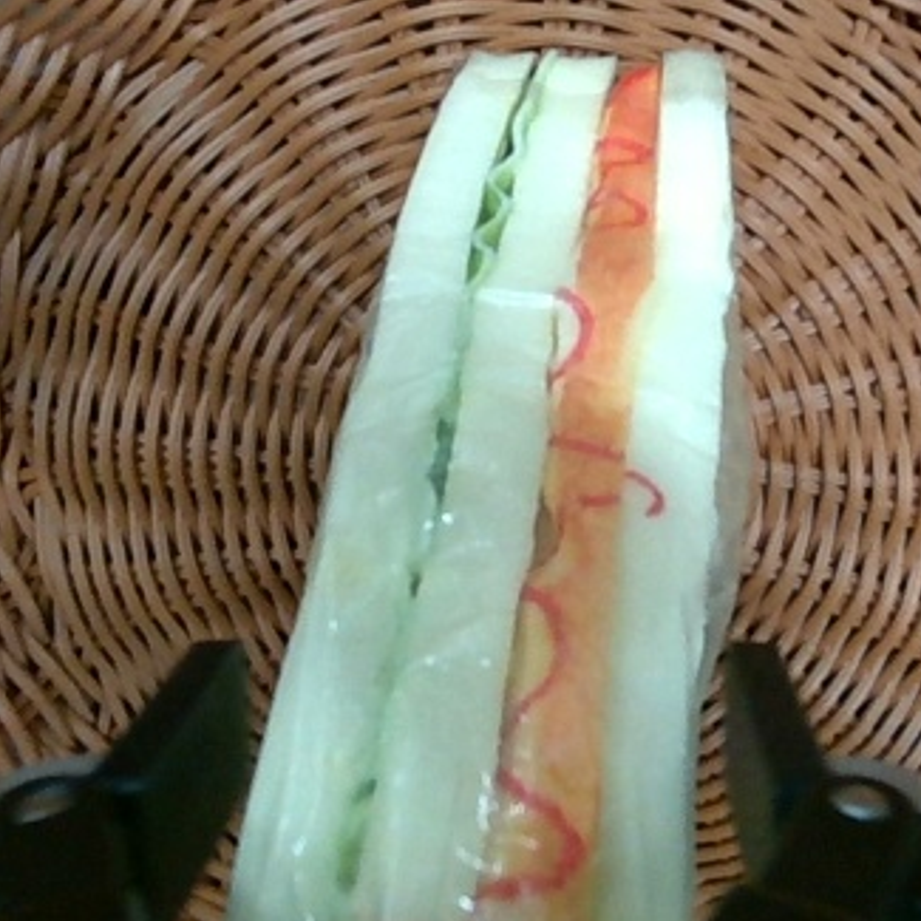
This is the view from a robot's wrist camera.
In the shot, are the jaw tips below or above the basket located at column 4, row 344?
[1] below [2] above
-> 1
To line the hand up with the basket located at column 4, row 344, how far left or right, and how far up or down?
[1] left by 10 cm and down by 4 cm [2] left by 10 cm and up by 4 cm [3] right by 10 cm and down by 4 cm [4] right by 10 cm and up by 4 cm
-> 2
